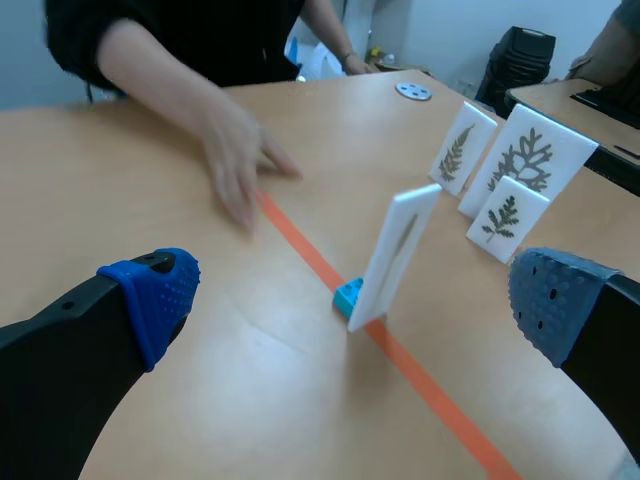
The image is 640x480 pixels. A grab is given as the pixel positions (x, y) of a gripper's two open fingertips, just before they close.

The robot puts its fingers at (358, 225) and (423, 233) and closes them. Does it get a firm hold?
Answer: No

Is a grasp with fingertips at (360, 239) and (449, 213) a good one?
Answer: Yes

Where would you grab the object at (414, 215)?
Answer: [[365, 239], [445, 212]]

